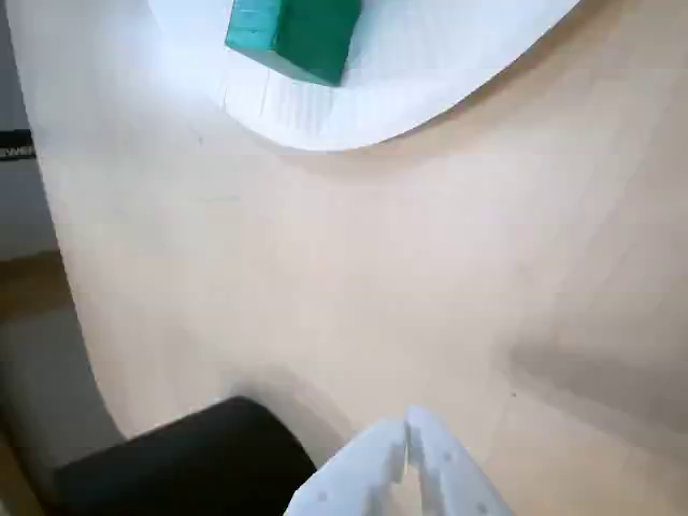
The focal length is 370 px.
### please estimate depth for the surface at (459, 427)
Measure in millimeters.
118 millimeters

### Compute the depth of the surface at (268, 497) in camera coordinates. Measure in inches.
6.9 inches

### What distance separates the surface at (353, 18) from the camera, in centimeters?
10.0 centimeters

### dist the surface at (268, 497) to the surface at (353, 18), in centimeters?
19.1 centimeters

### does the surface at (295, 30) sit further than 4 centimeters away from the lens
yes

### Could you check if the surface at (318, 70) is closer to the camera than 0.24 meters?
yes

